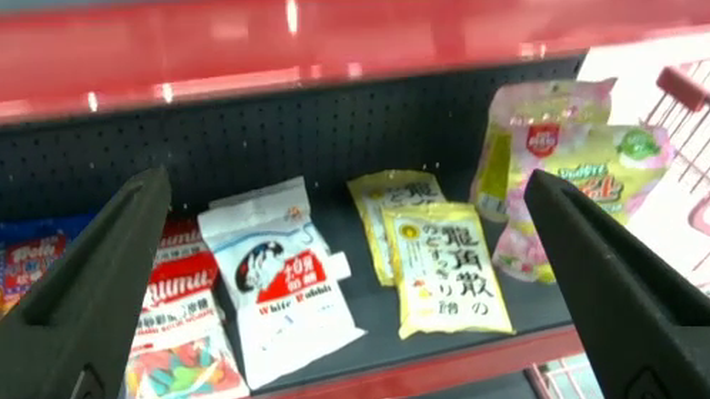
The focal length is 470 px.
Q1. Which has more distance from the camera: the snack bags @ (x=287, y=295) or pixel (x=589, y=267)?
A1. The snack bags @ (x=287, y=295)

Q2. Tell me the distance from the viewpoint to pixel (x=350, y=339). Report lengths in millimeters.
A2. Roughly 533 mm

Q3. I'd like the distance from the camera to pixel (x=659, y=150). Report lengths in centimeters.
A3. Roughly 53.2 cm

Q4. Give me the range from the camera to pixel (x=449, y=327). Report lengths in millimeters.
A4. Roughly 549 mm

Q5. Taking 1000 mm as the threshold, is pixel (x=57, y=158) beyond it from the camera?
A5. No

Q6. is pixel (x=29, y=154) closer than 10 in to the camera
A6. No

